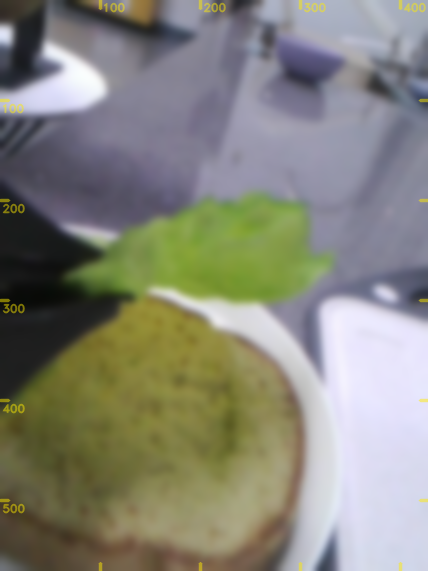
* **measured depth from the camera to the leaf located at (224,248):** 10.4 cm
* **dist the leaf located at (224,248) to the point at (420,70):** 135.6 cm
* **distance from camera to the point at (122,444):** 14.9 cm
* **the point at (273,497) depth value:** 15.0 cm
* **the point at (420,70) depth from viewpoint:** 125.1 cm
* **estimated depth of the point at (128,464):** 14.4 cm
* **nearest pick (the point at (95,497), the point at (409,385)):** the point at (95,497)
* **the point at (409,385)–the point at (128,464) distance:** 15.5 cm
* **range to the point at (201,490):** 14.4 cm
